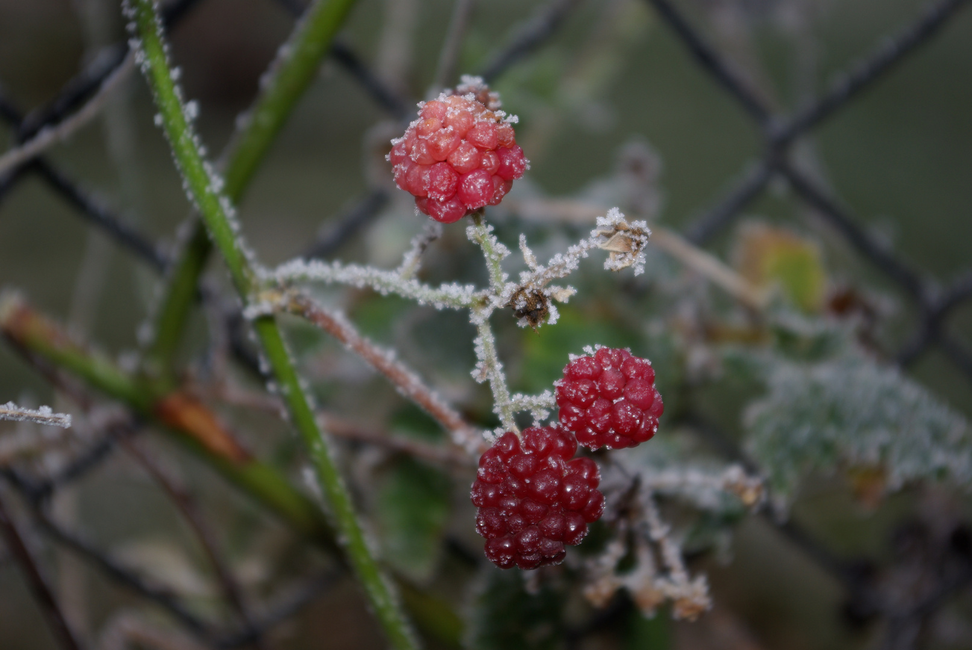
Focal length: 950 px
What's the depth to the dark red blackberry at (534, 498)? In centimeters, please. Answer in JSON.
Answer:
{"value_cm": 10.9}
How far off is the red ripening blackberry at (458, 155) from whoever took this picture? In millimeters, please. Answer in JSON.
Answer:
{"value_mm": 105}
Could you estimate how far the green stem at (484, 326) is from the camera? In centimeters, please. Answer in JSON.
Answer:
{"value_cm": 10.8}
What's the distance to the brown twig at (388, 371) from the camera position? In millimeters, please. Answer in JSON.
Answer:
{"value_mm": 122}
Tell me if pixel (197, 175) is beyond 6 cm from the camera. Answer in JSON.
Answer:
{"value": true}
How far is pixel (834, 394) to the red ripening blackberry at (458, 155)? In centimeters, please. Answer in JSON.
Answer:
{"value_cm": 10.7}
